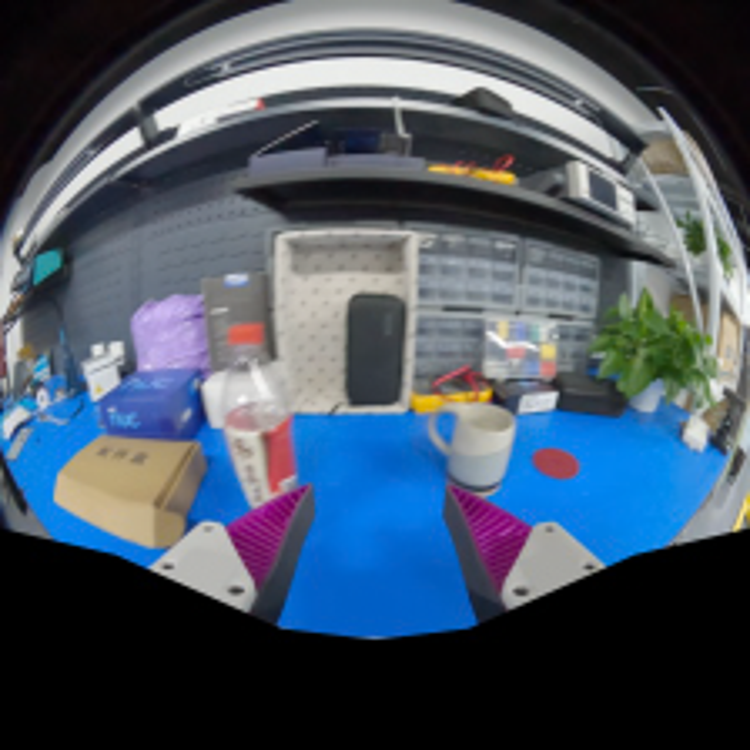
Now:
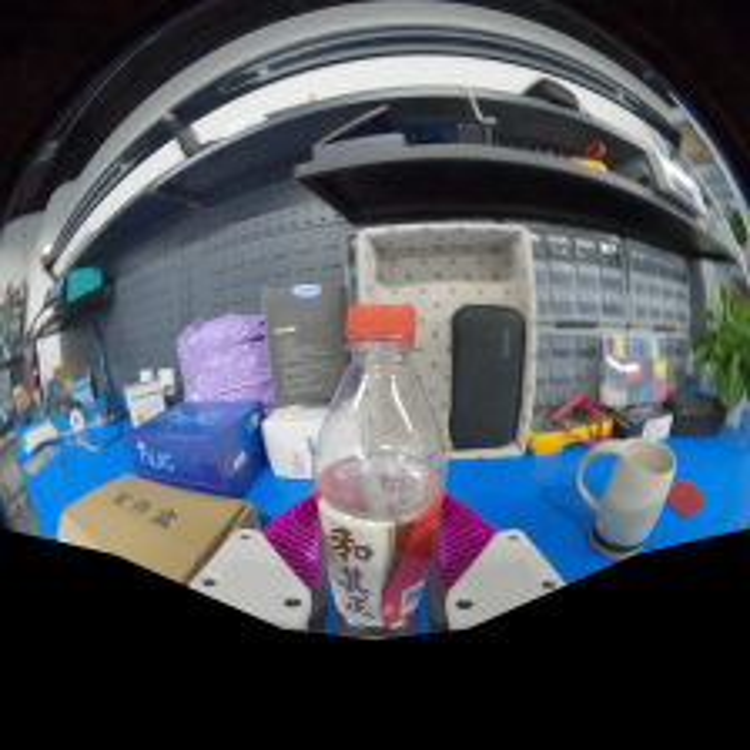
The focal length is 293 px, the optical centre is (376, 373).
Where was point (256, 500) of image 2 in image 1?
[201, 441]
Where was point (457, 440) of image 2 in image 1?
[352, 398]
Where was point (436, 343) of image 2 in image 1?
[337, 321]
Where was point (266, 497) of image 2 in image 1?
[206, 442]
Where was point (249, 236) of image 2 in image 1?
[192, 221]
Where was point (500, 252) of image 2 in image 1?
[394, 250]
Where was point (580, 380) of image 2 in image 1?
[466, 354]
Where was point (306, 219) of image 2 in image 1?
[242, 208]
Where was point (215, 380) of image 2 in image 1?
[164, 352]
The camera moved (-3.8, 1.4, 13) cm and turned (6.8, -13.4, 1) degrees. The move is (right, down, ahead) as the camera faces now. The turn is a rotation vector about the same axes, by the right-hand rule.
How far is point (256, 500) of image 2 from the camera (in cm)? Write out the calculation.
Match in image 1: (201, 441)
Lens distortion: too large to triangulate
Estimated depth ~ 34.4 cm
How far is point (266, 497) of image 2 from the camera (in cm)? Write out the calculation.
Match in image 1: (206, 442)
Lens distortion: too large to triangulate
Estimated depth ~ 35.4 cm
